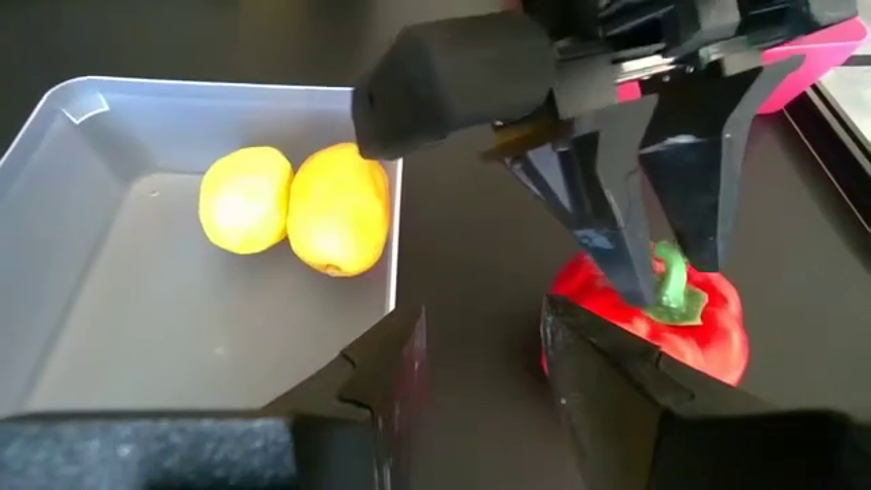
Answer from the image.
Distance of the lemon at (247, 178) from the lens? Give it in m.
0.230 metres, roughly.
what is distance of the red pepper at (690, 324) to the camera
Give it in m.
It's 0.167 metres away.
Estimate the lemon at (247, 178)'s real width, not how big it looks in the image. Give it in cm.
Best guess: 4.3 centimetres.
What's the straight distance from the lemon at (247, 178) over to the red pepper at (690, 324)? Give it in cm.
Roughly 21.5 centimetres in a straight line.
